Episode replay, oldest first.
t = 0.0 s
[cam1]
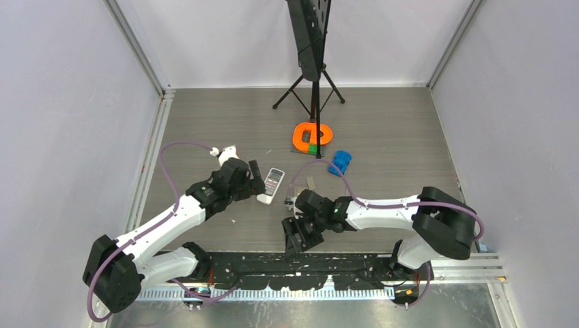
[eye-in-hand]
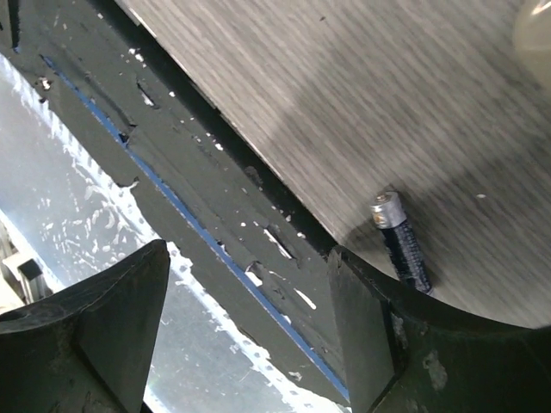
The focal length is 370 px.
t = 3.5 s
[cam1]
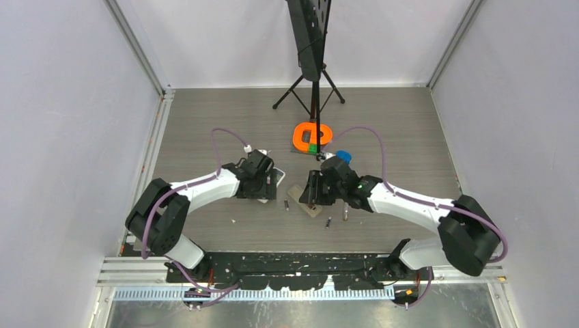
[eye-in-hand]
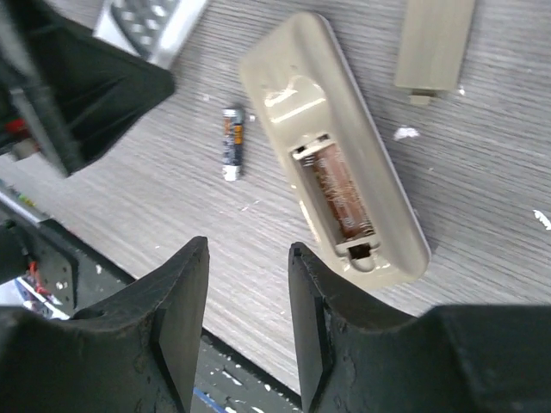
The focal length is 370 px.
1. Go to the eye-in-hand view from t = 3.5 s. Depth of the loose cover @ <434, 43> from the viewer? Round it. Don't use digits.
fifteen centimetres
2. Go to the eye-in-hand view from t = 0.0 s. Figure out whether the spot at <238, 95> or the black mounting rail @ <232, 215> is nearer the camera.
the spot at <238, 95>
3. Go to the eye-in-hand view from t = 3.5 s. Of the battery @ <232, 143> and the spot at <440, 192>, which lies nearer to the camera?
the spot at <440, 192>
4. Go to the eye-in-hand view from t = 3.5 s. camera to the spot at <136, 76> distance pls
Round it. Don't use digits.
nineteen centimetres
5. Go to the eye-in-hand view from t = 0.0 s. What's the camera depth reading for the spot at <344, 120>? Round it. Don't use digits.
thirteen centimetres
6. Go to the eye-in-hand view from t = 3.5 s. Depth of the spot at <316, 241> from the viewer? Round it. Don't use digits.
twenty-one centimetres
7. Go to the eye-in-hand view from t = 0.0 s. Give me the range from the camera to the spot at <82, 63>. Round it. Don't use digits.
twenty centimetres
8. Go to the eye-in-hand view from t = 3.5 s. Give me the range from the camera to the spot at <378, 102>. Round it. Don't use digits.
seventeen centimetres
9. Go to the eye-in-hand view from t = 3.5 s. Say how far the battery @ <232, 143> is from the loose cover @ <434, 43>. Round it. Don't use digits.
eleven centimetres
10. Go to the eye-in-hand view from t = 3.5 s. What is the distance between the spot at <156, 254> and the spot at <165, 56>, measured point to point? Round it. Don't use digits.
sixteen centimetres
